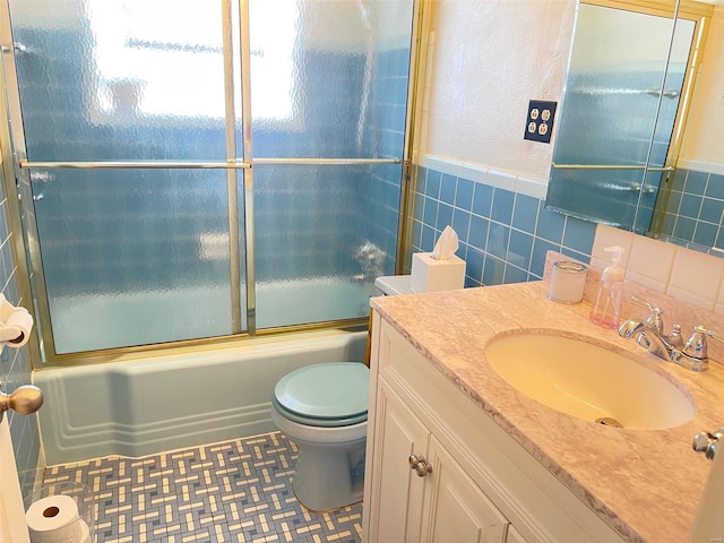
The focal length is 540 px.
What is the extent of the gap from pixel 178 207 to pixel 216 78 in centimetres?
49

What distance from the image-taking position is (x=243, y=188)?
6.90ft

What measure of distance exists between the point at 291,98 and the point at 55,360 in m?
1.32

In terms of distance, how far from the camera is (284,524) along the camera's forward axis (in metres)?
1.83

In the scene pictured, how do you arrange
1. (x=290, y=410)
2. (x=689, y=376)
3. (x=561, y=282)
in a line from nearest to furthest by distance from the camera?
(x=689, y=376) < (x=561, y=282) < (x=290, y=410)

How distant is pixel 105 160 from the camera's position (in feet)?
6.23

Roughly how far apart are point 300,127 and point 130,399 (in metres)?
1.23

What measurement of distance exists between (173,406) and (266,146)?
1.08m

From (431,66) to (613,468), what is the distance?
1759 mm

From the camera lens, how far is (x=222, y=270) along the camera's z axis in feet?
7.22

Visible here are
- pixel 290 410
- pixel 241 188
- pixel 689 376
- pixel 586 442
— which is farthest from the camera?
pixel 241 188

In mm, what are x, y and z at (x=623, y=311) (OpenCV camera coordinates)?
(639, 98, 1326)

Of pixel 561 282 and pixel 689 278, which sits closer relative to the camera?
pixel 689 278

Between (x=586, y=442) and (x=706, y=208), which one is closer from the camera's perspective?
(x=586, y=442)

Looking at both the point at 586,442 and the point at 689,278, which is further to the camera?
the point at 689,278

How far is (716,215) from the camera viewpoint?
1130 millimetres

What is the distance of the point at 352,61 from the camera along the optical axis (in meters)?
2.13

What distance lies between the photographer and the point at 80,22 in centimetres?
175

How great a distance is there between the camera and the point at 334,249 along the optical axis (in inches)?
92.4

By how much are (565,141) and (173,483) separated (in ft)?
5.77

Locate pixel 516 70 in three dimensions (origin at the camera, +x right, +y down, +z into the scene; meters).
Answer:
(0.48, -0.62, 1.69)

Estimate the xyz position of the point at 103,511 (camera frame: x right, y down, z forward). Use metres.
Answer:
(-0.88, 0.82, 1.84)

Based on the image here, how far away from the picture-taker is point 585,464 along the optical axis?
78 cm
